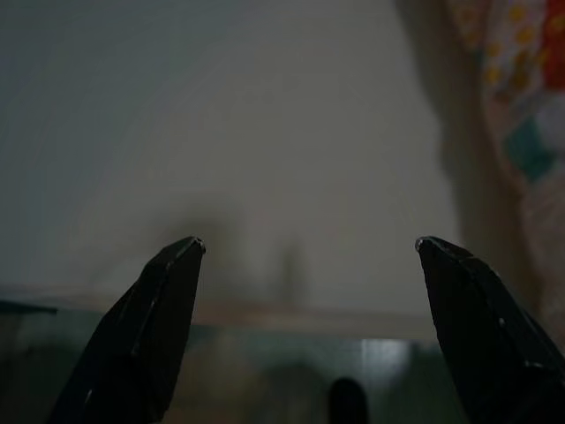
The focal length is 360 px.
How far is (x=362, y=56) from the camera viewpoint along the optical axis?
1.073 feet

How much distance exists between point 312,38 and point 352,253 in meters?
0.211

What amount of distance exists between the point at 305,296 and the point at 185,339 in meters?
0.190

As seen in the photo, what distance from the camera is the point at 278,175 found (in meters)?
0.307

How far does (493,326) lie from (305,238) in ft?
0.717

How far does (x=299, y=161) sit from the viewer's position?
307 mm

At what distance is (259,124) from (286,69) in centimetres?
6.2

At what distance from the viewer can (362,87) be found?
31.7cm

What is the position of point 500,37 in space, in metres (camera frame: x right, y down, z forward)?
(0.128, -0.103, 0.214)

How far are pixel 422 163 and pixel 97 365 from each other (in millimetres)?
272

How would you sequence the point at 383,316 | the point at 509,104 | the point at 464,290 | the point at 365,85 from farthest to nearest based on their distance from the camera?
the point at 365,85 > the point at 383,316 > the point at 509,104 > the point at 464,290

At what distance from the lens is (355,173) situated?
0.294 m

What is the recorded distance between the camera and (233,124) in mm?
332

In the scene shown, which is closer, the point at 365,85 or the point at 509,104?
the point at 509,104

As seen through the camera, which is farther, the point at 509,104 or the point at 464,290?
the point at 509,104

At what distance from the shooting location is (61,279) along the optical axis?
33.2 centimetres

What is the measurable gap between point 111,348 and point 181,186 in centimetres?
26.8

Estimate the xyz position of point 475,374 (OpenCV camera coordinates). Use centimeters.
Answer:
(4.0, 3.5, 7.6)

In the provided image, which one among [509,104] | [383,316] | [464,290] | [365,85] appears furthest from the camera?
[365,85]

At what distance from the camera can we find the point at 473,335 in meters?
0.077

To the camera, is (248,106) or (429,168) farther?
(248,106)

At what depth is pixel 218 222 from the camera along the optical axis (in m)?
0.305

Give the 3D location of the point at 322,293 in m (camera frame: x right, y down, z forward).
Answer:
(0.029, 0.064, 0.276)
